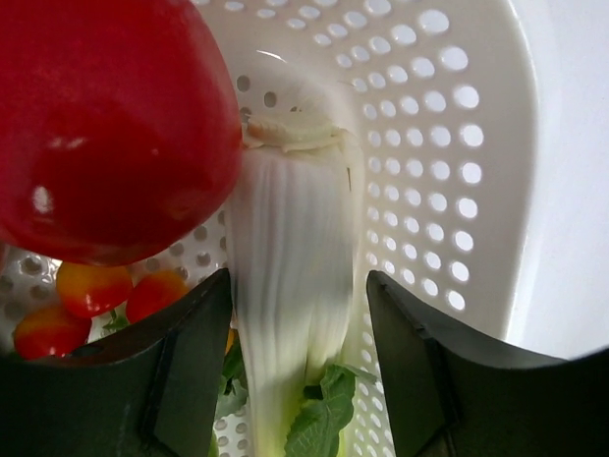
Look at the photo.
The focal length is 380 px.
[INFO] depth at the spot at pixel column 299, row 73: 151 millimetres.
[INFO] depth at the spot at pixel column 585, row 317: 278 millimetres.
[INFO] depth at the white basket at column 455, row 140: 120 millimetres.
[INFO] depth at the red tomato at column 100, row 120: 76 millimetres.
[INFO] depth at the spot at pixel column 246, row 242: 126 millimetres.
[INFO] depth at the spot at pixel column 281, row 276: 128 millimetres.
